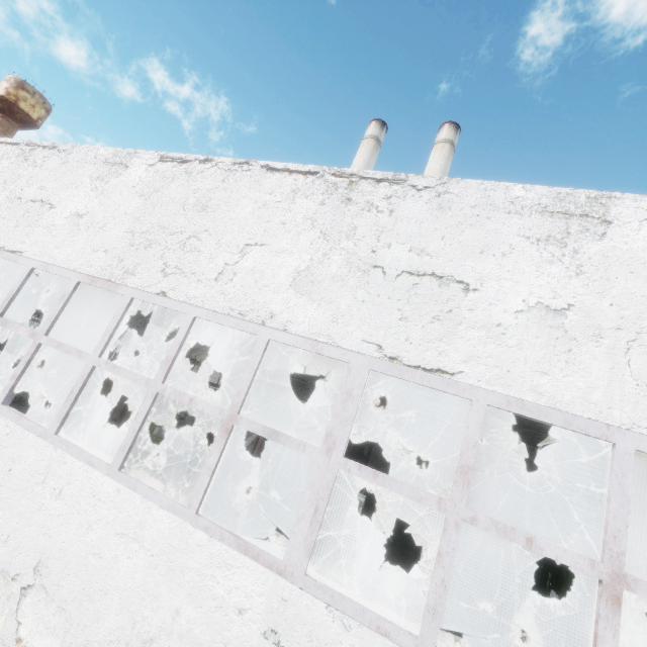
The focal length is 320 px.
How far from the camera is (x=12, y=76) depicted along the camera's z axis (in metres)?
60.1

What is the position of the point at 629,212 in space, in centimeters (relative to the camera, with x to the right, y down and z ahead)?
(360, -130, 381)

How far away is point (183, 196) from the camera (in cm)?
576

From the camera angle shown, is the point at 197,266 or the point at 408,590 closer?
the point at 197,266

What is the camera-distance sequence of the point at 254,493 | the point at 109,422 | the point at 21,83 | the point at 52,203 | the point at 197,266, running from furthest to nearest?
the point at 21,83 > the point at 109,422 > the point at 254,493 > the point at 52,203 > the point at 197,266

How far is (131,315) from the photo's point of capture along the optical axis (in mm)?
20250

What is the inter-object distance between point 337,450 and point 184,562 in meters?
2.08

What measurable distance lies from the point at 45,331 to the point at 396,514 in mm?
18013

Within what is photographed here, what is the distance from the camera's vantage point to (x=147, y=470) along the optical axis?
12.1m

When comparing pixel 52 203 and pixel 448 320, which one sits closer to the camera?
pixel 448 320

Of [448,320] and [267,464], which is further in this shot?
[267,464]

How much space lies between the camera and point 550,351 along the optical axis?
348cm

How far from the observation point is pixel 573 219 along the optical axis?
155 inches

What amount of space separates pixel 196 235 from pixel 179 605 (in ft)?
16.0

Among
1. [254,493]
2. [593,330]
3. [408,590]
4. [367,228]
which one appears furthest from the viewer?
[408,590]

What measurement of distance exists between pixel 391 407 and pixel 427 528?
9575mm

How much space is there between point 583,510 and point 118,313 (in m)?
104

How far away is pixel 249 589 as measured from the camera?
131 inches

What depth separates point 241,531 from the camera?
8266 mm

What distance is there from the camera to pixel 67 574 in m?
3.83

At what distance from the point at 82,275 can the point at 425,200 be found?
19.2 feet

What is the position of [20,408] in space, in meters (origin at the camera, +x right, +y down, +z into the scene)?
(-13.81, 3.89, 14.75)

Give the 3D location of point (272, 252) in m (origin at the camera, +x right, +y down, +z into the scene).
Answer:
(-0.76, -1.07, 4.84)
